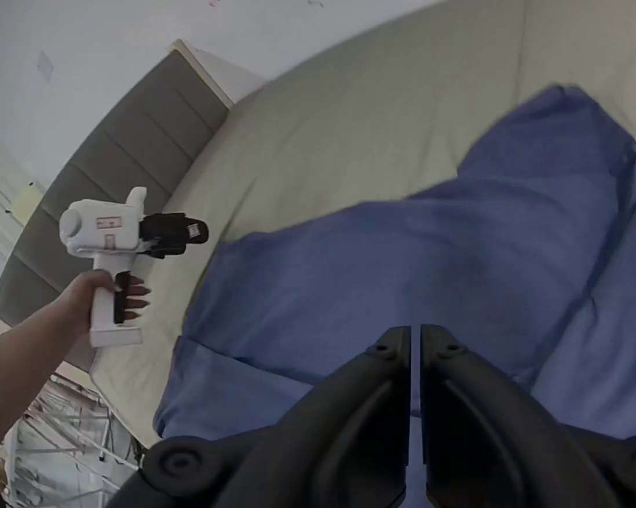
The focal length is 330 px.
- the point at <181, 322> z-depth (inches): 23
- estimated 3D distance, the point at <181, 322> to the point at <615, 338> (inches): 24
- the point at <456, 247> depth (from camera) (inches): 12
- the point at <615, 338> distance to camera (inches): 6
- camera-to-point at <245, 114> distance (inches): 43
